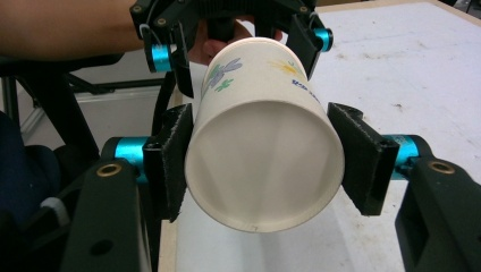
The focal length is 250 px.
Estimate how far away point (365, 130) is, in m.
0.081
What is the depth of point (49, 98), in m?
0.408
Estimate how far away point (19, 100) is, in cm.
135.7
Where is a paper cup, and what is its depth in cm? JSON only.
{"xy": [264, 159], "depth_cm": 8.1}
